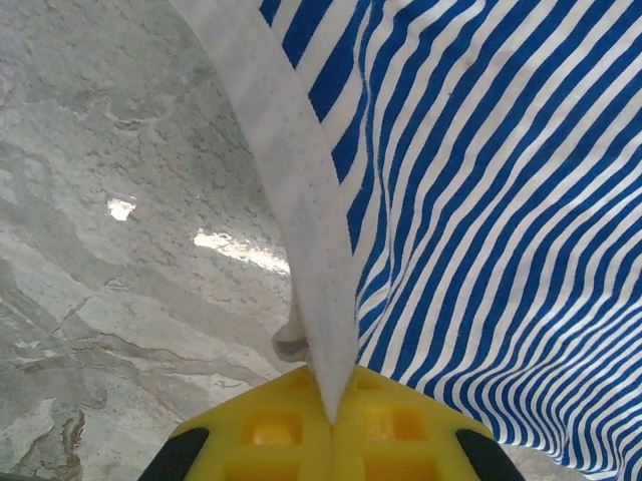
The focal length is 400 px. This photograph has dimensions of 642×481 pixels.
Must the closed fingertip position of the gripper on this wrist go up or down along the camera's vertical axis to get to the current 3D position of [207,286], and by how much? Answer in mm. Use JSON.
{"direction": "up", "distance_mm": 19}

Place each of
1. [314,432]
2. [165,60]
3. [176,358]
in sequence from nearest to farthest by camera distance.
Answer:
[314,432] → [165,60] → [176,358]

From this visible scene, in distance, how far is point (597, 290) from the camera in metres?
0.158

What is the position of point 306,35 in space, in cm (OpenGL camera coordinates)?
(-0.5, 5.5, -10.4)

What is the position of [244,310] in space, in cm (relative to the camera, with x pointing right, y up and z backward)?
(-2.9, -2.5, -14.2)

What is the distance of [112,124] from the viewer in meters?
0.111

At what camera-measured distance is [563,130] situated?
129 millimetres

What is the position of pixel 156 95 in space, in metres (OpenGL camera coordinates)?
(-0.047, 0.041, -0.109)

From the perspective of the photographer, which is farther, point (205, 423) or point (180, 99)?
point (180, 99)

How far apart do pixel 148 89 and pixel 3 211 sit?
2.32 inches

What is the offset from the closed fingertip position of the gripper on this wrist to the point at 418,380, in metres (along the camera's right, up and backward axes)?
(0.037, -0.022, -0.068)

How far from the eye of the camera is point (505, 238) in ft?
0.473

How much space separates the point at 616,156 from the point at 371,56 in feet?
0.309

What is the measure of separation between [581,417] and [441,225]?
13.0cm

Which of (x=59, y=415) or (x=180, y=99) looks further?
(x=59, y=415)

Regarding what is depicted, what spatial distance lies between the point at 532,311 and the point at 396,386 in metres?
0.106

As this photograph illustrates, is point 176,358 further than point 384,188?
Yes

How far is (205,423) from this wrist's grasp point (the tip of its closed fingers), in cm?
3.6

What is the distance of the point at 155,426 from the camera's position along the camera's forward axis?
0.160m

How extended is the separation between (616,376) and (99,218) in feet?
0.729

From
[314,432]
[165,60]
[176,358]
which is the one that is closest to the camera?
[314,432]

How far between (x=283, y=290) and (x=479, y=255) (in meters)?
0.073

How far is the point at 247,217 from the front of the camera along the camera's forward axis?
0.418ft

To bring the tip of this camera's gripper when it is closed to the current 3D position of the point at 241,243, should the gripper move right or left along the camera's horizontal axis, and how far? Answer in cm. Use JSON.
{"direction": "left", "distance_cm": 2.9}

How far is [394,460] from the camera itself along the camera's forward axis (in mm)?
58

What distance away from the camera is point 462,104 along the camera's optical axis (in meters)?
0.120

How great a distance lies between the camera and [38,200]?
0.117m
